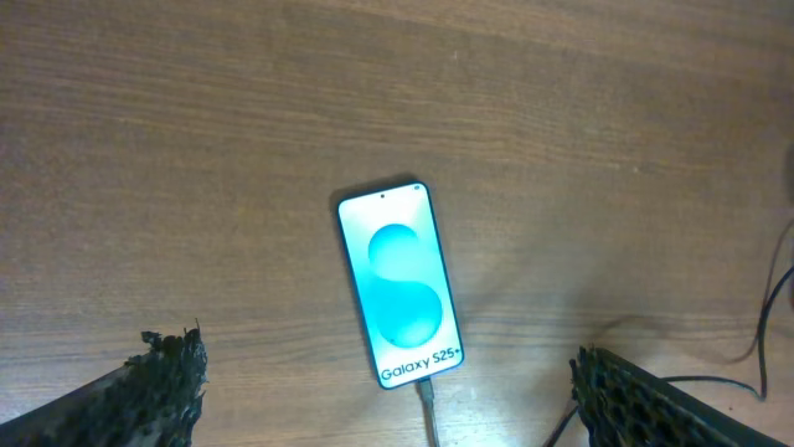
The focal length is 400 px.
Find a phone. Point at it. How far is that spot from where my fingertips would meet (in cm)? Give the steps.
Where the fingertips would meet: pixel (393, 366), depth ~ 9.5 cm
Phone: pixel (387, 219), depth ~ 31.5 cm
Ahead = object depth - fingertip depth = 31.5 - 9.5 = 22.0 cm
Right of the fingertips ~ -0.7 cm
Down from the fingertips ~ -3.8 cm
Distance = sqrt(ahead**2 + right**2 + down**2) = sqrt(22.0**2 + (-0.7)**2 + (-3.8)**2) = 22.3 cm
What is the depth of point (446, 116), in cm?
33.6
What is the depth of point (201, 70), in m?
0.287
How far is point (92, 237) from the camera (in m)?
0.274
